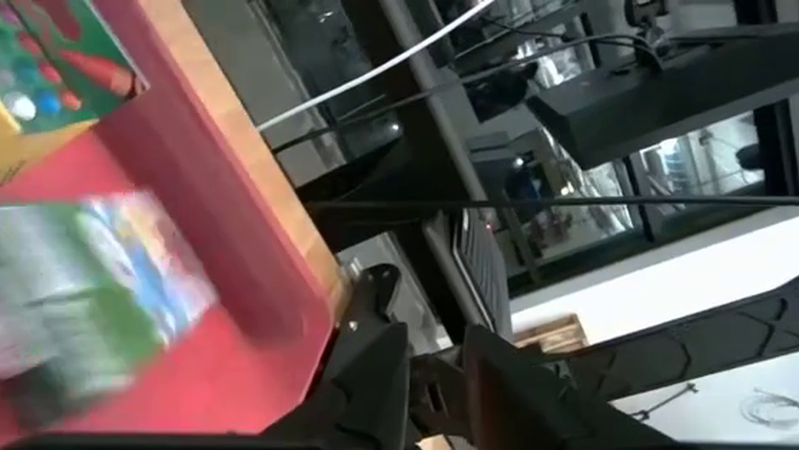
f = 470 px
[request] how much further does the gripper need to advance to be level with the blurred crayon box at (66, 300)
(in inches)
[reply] ~2.5 inches
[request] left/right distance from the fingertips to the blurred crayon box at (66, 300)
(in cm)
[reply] left 13.5 centimetres
